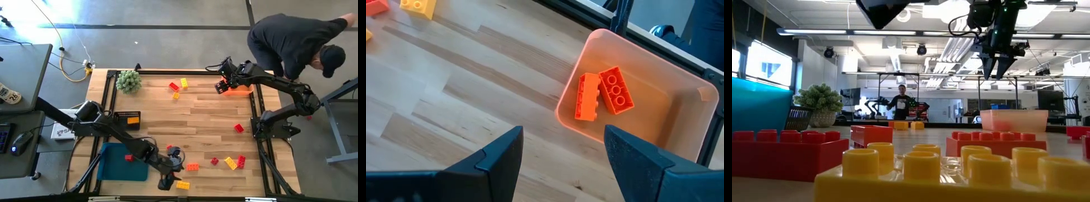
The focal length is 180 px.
Where is the orange tray located at (679, 129) left-right relative to the gripper fingers, and how far? Roughly is fine. Don't use digits.
Right: nineteen centimetres.
What is the depth value of the orange tray located at (679, 129)? Roughly is fine. Don't use digits.
Twenty-seven centimetres.
